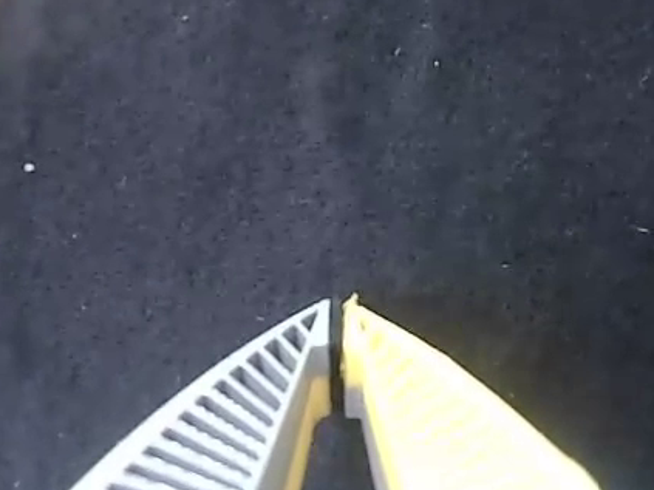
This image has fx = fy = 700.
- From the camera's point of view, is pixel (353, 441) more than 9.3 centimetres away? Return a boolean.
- True
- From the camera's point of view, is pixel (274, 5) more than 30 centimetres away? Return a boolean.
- False
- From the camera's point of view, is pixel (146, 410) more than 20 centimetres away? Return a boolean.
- False
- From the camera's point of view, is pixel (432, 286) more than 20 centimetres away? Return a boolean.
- False
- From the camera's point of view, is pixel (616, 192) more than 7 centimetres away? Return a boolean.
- True
